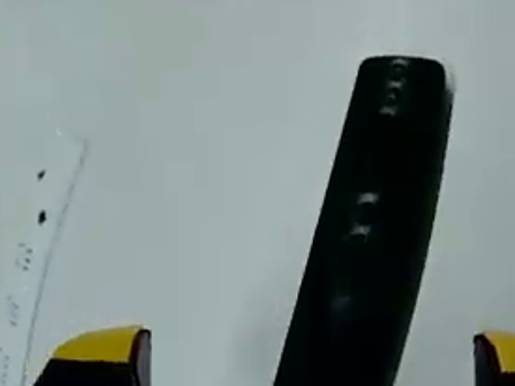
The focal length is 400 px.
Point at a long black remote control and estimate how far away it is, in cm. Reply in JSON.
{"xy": [358, 293], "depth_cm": 13.3}
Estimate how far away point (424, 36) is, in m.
0.18
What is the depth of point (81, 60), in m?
0.28
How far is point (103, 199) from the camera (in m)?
0.20
